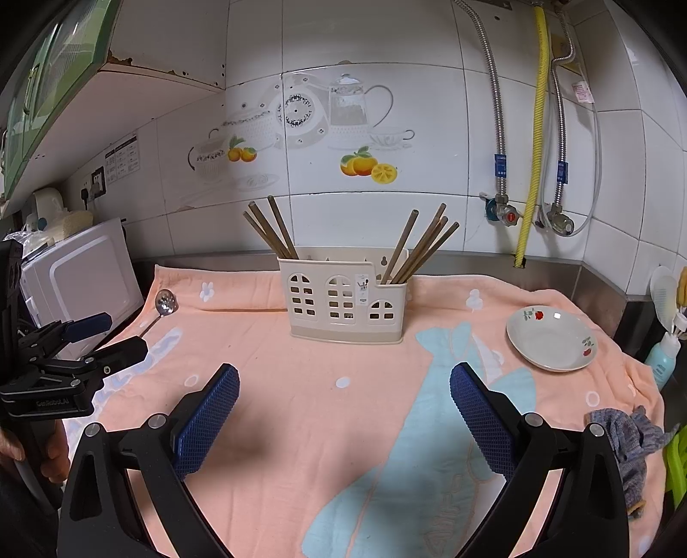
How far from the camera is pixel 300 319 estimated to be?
1.412 ft

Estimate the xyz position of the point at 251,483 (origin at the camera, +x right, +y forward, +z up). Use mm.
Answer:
(-96, 211, -201)

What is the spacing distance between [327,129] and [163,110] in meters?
0.388

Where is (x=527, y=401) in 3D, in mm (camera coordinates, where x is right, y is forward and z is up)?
(253, 273, -149)

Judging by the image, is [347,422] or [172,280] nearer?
[347,422]

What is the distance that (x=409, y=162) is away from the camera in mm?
410

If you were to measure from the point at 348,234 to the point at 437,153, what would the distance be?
0.737 feet

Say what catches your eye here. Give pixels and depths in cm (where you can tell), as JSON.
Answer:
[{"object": "small white dish", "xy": [551, 338], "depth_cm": 36.2}, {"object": "grey rag", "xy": [627, 437]}, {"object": "bottle", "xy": [663, 360]}]

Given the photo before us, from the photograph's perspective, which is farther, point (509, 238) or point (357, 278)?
point (509, 238)

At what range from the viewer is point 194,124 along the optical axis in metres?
0.409

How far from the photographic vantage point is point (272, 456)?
0.245 m

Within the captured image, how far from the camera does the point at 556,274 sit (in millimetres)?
424

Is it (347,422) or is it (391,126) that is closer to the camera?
(347,422)

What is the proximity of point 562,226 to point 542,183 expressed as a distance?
0.286 feet

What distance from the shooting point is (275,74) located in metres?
0.355

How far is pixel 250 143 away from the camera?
1.394ft

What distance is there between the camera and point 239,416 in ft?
0.965

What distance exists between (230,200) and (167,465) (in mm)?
532
